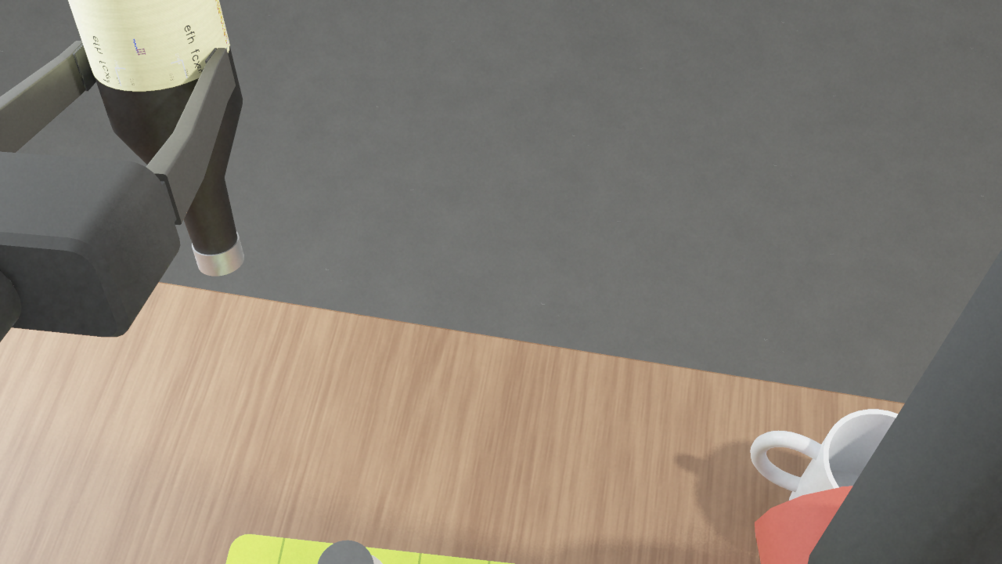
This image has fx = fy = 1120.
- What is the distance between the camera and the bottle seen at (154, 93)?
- 59.9 cm
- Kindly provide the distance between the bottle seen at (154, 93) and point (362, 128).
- 112.1 cm
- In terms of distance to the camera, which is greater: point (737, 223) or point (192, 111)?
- point (737, 223)
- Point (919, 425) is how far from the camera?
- 38.5 cm
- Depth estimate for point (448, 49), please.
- 180.5 cm
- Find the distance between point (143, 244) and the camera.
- 49.2 cm
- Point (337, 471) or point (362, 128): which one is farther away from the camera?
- point (362, 128)
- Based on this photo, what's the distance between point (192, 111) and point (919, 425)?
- 36.9 cm
